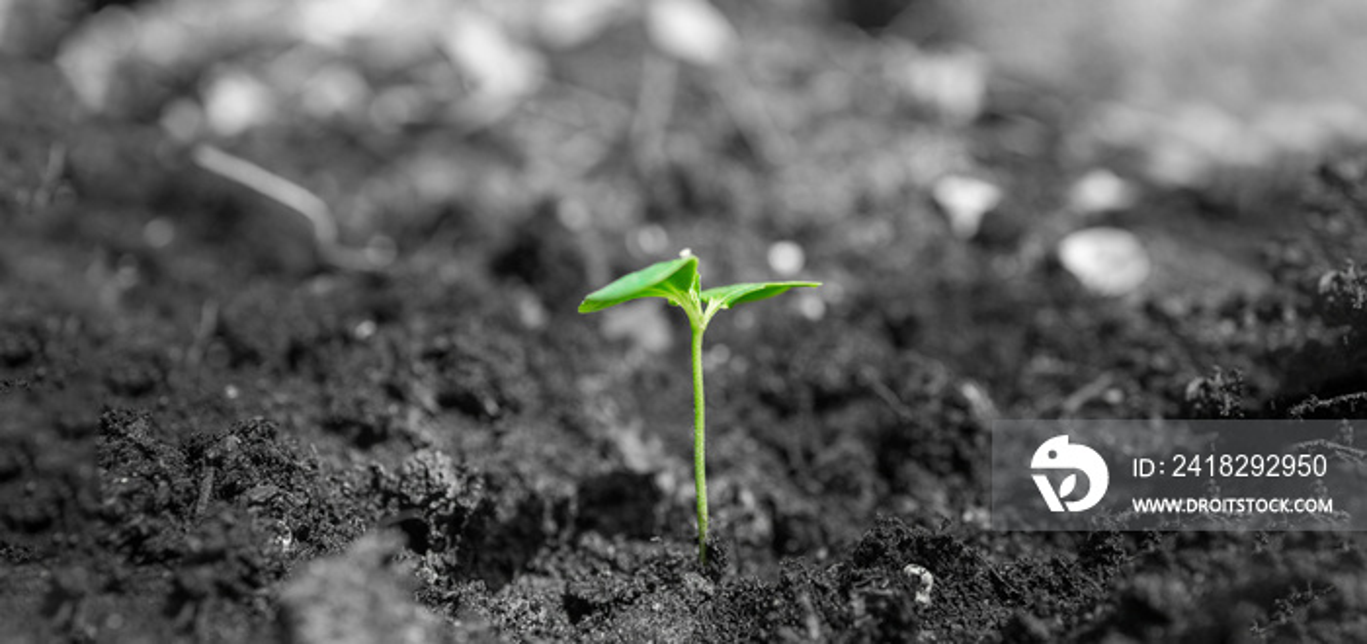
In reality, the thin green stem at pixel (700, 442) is 2 mm wide.
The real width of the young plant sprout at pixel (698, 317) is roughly 39 mm.
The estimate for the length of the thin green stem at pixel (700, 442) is 43 mm.
